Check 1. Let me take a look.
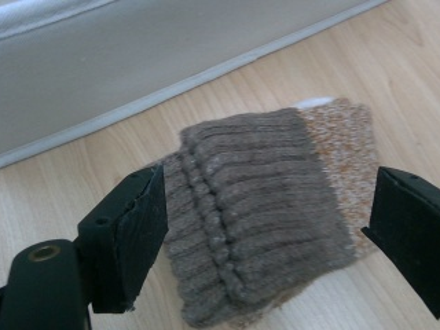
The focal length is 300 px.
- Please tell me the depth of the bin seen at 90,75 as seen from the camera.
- 0.176m.
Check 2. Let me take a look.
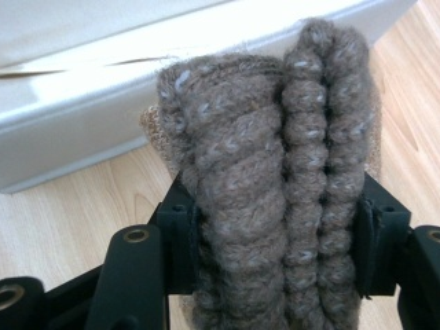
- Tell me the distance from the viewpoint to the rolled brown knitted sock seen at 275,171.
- 0.078m.
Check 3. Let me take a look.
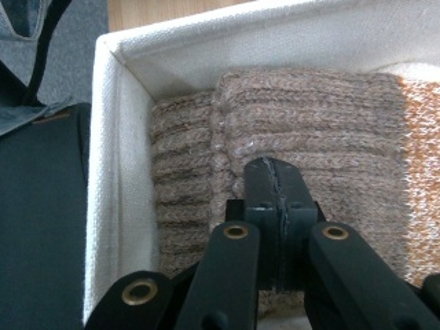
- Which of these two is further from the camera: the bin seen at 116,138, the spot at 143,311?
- The bin seen at 116,138.
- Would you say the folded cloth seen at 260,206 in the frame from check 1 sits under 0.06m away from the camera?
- No.
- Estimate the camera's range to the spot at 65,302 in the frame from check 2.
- 0.064m.
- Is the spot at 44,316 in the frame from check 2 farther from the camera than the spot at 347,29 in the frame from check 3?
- No.
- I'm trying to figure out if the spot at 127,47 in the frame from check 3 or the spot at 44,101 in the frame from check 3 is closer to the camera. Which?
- The spot at 127,47 in the frame from check 3.
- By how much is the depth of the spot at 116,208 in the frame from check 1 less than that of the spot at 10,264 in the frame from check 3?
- 0.152m.
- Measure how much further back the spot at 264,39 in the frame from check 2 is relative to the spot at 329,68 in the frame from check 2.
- 0.124m.
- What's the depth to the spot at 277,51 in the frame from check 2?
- 0.217m.
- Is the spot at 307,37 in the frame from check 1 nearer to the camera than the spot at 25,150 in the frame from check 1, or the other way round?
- The spot at 25,150 in the frame from check 1.
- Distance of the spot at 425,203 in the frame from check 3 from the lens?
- 0.122m.
